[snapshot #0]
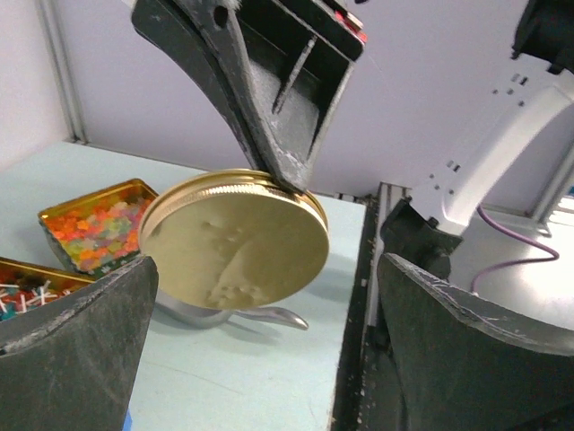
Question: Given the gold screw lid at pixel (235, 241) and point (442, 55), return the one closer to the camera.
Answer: The gold screw lid at pixel (235, 241)

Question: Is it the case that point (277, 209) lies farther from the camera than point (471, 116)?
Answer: Nope

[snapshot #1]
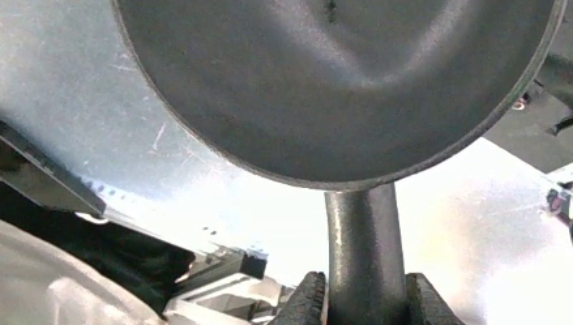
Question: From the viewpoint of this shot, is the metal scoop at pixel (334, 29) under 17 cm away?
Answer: Yep

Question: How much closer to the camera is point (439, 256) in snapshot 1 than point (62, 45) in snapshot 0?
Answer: 27.0 cm

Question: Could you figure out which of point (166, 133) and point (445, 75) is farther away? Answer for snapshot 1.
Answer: Point (166, 133)

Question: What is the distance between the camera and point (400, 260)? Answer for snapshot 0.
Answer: 13.3 cm

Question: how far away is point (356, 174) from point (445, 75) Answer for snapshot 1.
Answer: 2.7 cm

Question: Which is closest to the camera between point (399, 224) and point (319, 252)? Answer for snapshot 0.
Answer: Point (319, 252)

